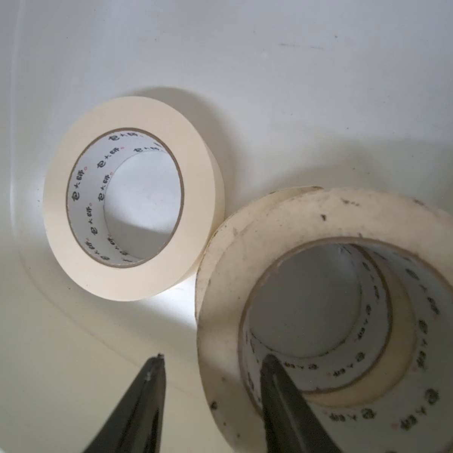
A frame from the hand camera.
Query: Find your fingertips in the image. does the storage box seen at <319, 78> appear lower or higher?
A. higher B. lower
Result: A
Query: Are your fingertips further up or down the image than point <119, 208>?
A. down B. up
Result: A
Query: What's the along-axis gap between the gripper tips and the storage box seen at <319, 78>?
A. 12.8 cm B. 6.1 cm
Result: A
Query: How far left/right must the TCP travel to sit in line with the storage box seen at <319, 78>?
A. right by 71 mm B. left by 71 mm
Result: A
